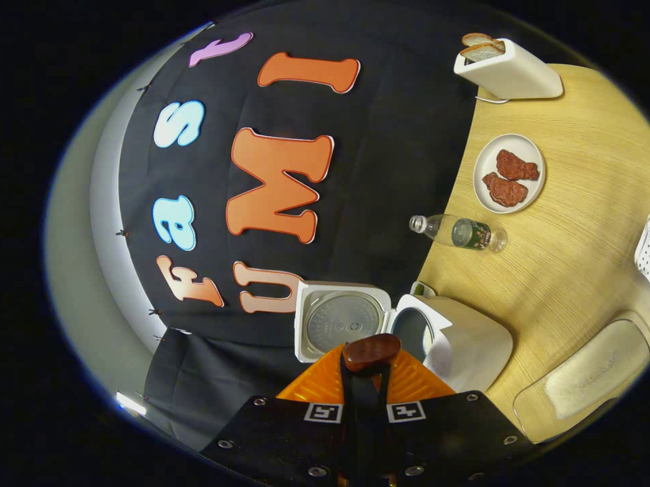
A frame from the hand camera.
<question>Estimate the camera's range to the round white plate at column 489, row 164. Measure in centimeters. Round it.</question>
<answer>35 centimeters</answer>
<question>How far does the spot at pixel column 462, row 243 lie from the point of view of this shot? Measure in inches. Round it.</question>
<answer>13 inches</answer>
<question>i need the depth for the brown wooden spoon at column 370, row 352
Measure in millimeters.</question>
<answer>96 millimeters</answer>
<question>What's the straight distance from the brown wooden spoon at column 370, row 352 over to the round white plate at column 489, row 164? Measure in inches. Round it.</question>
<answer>20 inches</answer>
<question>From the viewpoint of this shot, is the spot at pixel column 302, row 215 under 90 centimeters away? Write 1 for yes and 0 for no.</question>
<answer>1</answer>
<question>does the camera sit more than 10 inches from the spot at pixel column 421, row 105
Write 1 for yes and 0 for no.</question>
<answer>1</answer>
